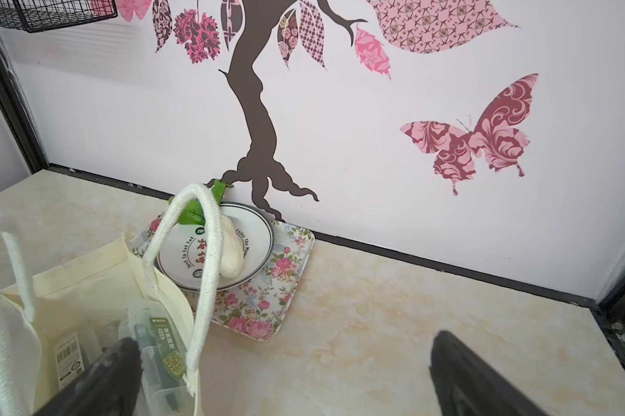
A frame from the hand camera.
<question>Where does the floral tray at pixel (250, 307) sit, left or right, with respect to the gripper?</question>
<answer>Relative to the gripper, the floral tray at pixel (250, 307) is on the left.</answer>
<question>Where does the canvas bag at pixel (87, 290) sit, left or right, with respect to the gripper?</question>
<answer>Relative to the gripper, the canvas bag at pixel (87, 290) is on the left.</answer>
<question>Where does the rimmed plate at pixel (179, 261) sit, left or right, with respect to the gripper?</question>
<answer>Relative to the gripper, the rimmed plate at pixel (179, 261) is on the left.</answer>
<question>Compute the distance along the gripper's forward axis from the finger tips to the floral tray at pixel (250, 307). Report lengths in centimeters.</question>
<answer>Looking down the gripper's axis, the fingertips are behind the floral tray at pixel (250, 307) by 25.4cm.</answer>
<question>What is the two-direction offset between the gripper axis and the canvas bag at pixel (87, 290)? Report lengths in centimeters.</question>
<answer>To center the canvas bag at pixel (87, 290) on the tool axis, the gripper moves 22.9cm left and 16.7cm down.</answer>
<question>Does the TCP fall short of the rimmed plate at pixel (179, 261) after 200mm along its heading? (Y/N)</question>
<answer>Y.</answer>
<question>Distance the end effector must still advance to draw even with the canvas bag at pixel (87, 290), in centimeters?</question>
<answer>Only counting the approach direction, the canvas bag at pixel (87, 290) is forward of the fingertip plane by 19.0cm.</answer>
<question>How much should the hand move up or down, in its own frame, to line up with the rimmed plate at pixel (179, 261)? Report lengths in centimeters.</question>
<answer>For the arm to point straight at the rimmed plate at pixel (179, 261), its up/down shift in gripper coordinates is 24.0cm down.</answer>
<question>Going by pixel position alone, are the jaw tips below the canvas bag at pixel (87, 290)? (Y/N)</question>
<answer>Y.</answer>
